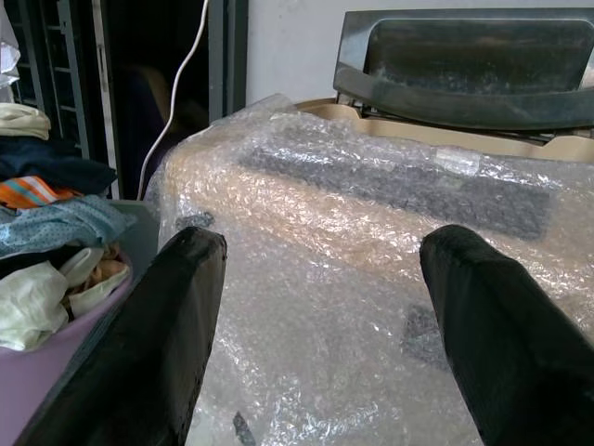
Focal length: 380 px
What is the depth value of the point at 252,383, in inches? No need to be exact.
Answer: 15
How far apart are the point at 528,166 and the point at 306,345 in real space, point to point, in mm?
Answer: 222
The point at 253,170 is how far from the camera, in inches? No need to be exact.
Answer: 13
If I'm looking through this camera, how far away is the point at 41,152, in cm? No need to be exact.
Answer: 51
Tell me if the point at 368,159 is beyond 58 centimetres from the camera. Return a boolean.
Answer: false
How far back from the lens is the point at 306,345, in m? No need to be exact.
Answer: 0.33
